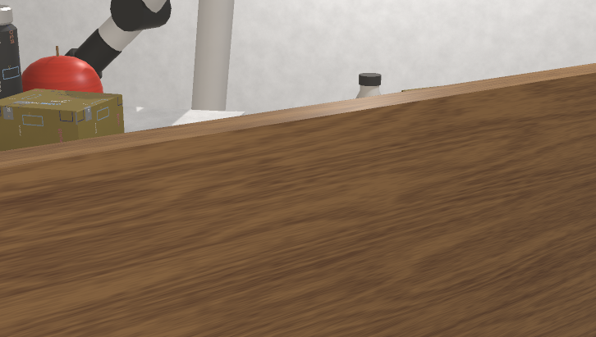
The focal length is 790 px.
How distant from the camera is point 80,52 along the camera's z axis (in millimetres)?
1214

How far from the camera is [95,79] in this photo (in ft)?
2.563

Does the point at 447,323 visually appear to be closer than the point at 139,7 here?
Yes

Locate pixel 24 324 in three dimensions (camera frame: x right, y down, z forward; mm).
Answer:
(-93, 53, 270)

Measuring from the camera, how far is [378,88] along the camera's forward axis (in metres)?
1.060

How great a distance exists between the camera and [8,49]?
71.4 cm

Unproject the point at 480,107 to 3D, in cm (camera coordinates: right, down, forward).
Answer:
(8.8, -2.9, 38.2)

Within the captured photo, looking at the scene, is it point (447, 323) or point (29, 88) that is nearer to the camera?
point (447, 323)

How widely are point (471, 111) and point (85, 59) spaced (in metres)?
0.936

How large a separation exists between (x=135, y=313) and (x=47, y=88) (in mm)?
506

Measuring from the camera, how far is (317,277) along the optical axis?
0.345 metres

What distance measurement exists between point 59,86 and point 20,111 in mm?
99

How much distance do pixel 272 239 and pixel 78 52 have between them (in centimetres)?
97.1

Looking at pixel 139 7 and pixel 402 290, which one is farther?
pixel 139 7

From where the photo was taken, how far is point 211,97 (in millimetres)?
1090

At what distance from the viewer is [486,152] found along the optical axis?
0.392 metres

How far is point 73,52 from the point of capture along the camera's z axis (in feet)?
4.005
